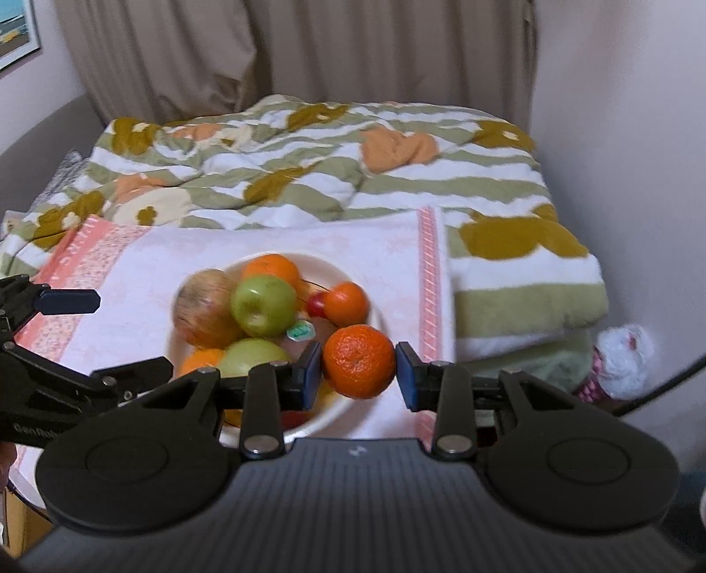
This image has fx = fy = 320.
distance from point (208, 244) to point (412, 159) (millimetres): 625
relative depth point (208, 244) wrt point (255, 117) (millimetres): -737
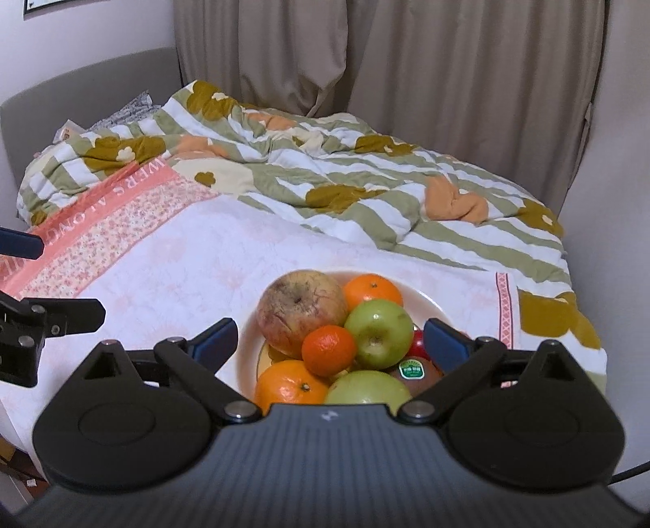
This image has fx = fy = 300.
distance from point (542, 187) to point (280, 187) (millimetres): 1221
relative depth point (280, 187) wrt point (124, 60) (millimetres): -237
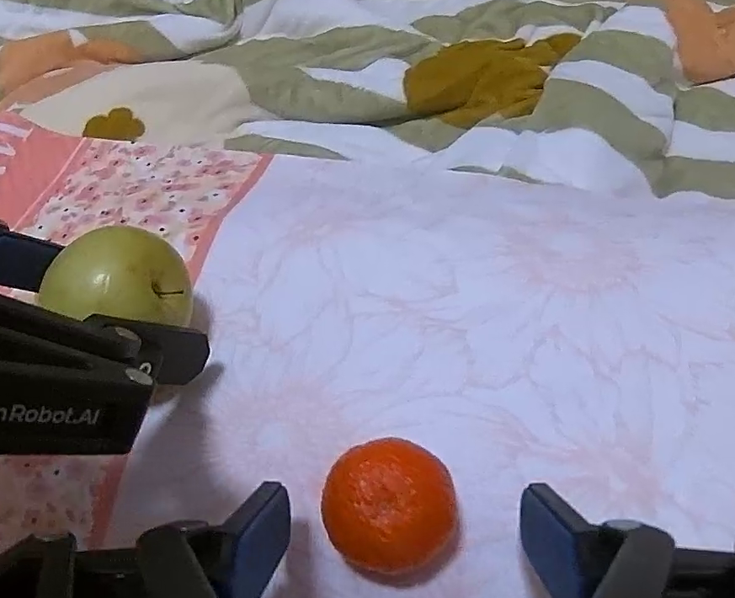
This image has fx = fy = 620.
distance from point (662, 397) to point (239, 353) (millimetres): 146
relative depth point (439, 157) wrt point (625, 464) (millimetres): 376
